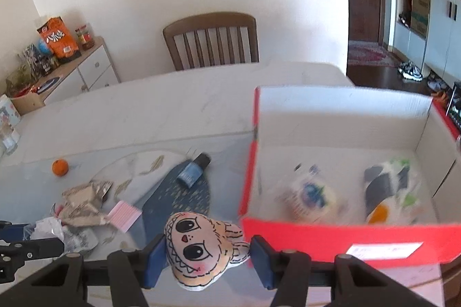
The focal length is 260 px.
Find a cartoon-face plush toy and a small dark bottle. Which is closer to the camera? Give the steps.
Cartoon-face plush toy: pixel (203, 247), depth: about 13.5 cm
Small dark bottle: pixel (195, 168), depth: about 37.4 cm
Depths: 13.5 < 37.4
Closer to the camera: cartoon-face plush toy
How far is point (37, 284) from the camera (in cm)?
6.3
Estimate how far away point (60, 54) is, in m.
1.025
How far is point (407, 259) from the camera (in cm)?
20.8
